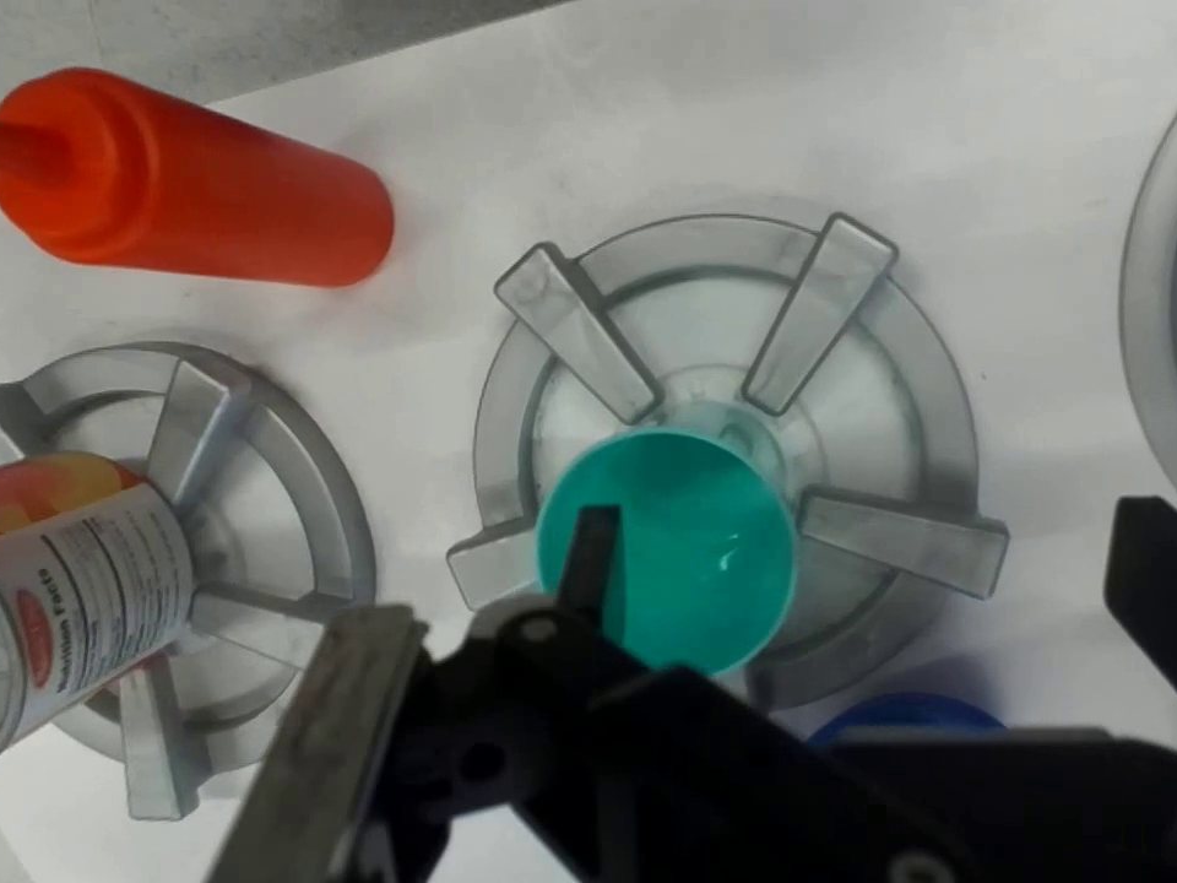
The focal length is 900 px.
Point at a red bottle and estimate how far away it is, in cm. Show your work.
Pixel: (221, 189)
Edge pixels: (129, 269), (189, 102)
Size in the image = √((189 - 129)² + (269 - 102)²) = 177 px
Physical size ≈ 3.5 cm
Distance = focal length · physical size / size in the image = 900 · 3.5 / 177 = 17.8 cm
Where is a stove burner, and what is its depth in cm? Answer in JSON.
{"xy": [894, 541], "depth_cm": 21.9}
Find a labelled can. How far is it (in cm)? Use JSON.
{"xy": [86, 589], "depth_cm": 21.2}
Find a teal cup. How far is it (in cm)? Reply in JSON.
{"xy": [710, 541], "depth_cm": 21.4}
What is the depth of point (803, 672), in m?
0.243
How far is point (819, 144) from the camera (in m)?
0.227
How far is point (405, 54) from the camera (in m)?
0.238
